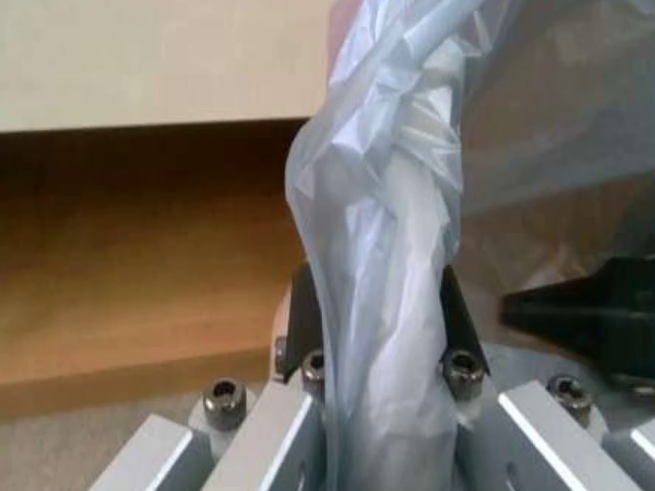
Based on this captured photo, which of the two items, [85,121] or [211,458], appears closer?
[211,458]

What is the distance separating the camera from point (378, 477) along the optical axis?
94mm

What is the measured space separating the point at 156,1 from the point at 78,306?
1.040ft

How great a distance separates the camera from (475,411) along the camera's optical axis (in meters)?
0.099

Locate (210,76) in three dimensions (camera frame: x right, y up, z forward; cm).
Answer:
(-7.1, 7.7, 29.3)

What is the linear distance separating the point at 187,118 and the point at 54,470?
12.79 inches

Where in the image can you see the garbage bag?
(398, 182)

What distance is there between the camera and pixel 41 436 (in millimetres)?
478

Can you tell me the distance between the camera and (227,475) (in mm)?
77

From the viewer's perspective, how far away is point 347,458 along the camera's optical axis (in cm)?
9.8

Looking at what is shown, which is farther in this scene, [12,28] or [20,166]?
[20,166]

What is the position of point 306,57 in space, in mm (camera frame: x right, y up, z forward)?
(-13, 88, 301)

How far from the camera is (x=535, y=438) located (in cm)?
8.0

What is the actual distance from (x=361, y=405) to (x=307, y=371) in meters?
0.013

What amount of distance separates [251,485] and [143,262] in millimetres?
495

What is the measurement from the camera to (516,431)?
3.30 inches

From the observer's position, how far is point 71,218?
21.59 inches

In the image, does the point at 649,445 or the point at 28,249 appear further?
the point at 28,249
